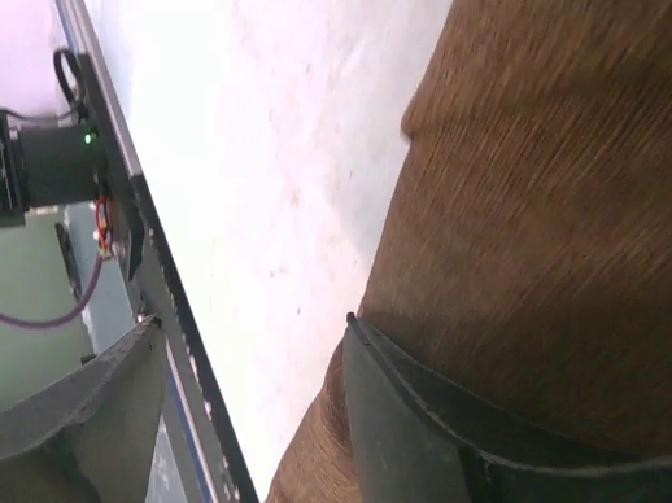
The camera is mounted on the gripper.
In order to align with the cloth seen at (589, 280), should the arm translate left or right?
right

For this image, determine the depth of the cloth.
about 82 mm

